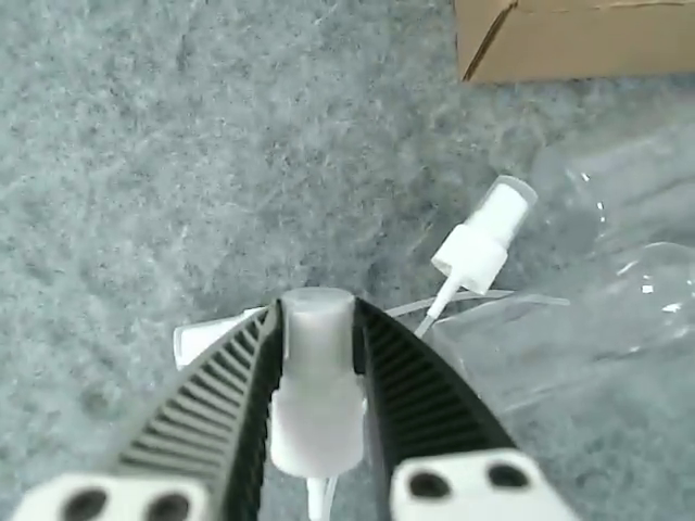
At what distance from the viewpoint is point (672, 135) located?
0.178 m

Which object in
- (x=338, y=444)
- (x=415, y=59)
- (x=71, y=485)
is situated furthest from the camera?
(x=415, y=59)

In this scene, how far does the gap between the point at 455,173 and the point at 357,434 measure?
9.9 cm

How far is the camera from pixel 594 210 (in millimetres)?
178

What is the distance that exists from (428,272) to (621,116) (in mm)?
91

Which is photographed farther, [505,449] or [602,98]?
[602,98]

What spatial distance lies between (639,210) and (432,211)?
0.074 meters

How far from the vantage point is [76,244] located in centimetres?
18.1

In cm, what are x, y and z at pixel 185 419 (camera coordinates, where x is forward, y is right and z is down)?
(9.0, -3.0, 2.8)

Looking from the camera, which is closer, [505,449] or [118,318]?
[505,449]

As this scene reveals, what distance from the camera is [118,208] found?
18.1 cm

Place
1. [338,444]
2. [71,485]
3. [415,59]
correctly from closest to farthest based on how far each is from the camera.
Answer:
[71,485] → [338,444] → [415,59]

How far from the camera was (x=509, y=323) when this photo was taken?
0.176 meters

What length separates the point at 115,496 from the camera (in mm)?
70

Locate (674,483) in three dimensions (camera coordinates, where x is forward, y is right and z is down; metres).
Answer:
(0.170, 0.114, 0.077)

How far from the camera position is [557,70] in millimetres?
175

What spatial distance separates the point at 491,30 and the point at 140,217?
134mm

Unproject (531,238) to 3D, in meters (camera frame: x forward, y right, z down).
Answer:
(0.178, 0.067, -0.009)

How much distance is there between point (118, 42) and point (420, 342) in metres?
0.164

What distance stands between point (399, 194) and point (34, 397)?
152 mm

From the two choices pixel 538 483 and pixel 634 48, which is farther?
pixel 634 48

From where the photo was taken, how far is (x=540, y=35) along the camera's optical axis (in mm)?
151

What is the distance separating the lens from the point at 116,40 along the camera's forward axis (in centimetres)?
18.9
